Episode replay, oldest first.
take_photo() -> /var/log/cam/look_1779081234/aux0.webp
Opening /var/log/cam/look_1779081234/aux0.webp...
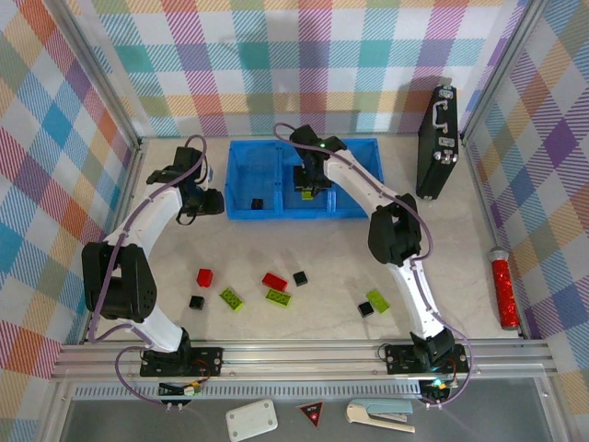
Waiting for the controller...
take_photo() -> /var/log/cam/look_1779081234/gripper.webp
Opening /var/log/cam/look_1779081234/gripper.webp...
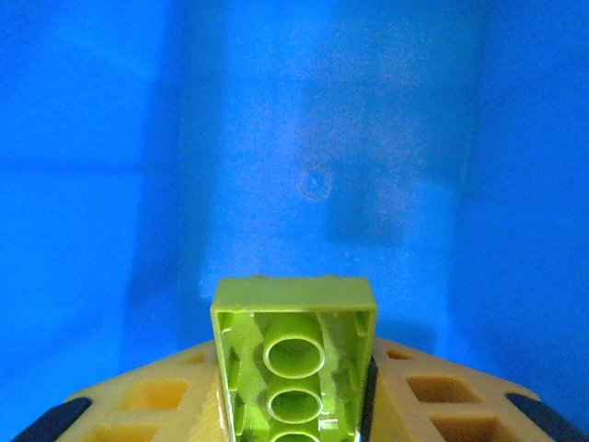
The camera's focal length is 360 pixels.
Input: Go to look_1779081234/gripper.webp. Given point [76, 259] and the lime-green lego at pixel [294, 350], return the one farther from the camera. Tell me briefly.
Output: Of point [76, 259] and the lime-green lego at pixel [294, 350], the camera is farther from point [76, 259].
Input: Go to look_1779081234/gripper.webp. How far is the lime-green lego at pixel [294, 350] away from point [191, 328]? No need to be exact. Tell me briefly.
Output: A string stretched from the lime-green lego at pixel [294, 350] to point [191, 328] would measure 11 centimetres.
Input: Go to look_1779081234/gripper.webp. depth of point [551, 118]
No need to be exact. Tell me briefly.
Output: Point [551, 118] is at a depth of 10 centimetres.
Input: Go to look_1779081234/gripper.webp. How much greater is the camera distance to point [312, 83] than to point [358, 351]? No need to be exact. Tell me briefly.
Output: Relative to the camera, point [312, 83] is deeper than point [358, 351] by 8 centimetres.
